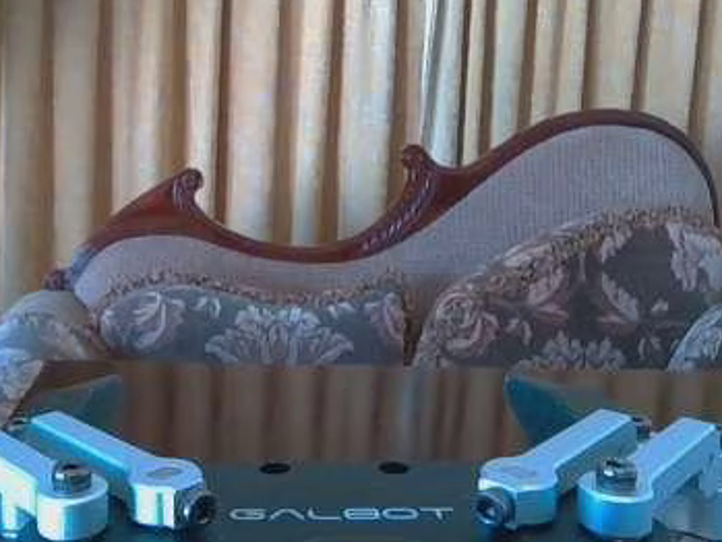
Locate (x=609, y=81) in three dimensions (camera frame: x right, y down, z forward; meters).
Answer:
(0.798, -0.615, 2.685)

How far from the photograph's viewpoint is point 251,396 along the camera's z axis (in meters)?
0.779

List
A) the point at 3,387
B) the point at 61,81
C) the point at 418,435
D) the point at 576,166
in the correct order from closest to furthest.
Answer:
the point at 418,435
the point at 3,387
the point at 576,166
the point at 61,81

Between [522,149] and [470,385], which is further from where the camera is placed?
[522,149]

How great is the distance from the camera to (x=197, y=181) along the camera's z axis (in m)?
1.968

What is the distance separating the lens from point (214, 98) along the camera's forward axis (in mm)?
2439

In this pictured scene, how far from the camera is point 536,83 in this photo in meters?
2.666

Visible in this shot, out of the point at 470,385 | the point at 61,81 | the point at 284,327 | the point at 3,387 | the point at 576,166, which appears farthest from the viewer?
the point at 61,81

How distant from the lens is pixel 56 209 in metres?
2.459

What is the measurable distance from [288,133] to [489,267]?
2.949 ft

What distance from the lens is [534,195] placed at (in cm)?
206.5

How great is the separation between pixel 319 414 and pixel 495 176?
1445mm

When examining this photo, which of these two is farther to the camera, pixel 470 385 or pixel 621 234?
pixel 621 234

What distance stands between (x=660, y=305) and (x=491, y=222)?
42.8 centimetres

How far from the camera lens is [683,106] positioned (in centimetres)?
271.4

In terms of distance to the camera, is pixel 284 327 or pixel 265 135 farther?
pixel 265 135

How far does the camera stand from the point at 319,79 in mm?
2480

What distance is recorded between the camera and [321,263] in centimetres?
202.9

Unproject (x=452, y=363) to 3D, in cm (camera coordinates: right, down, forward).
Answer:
(19.3, 19.6, 181.7)

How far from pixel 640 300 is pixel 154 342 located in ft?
3.504

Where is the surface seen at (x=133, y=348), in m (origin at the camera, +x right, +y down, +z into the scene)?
(-0.479, 0.164, 1.696)

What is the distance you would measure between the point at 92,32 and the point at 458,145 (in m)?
1.192

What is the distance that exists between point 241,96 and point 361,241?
2.296ft
